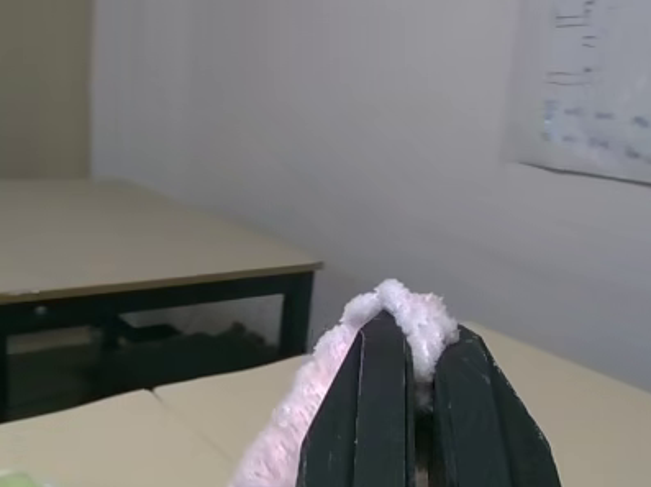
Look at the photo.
The spot at [405, 418] — depth?
(1) 0.09 m (2) 0.04 m (3) 0.06 m
Answer: 1
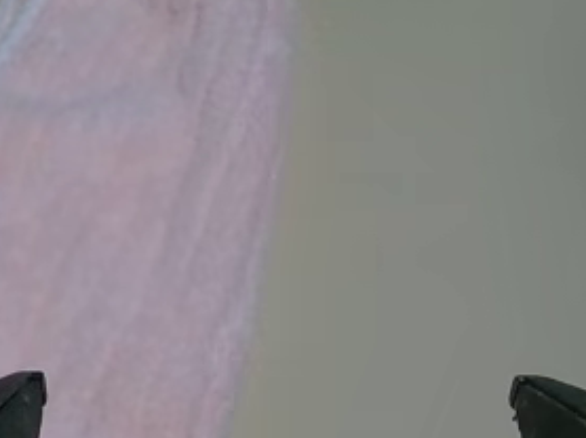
The spot at [176, 85] — depth?
(1) 0.10 m (2) 0.53 m (3) 0.17 m (4) 0.30 m
Answer: 4
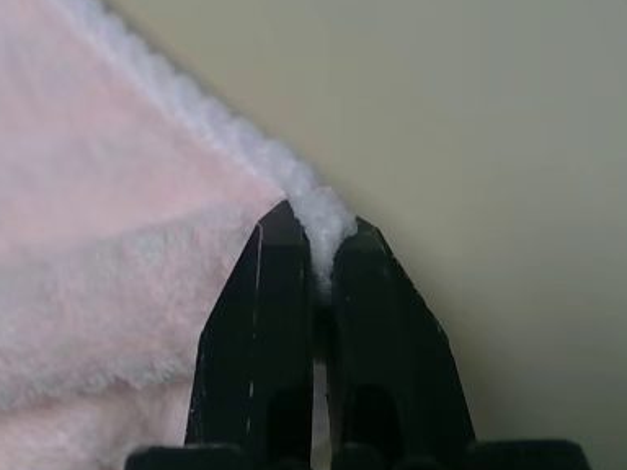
The spot at [358, 314] — depth?
(1) 0.05 m (2) 0.09 m (3) 0.35 m (4) 0.18 m
Answer: 2
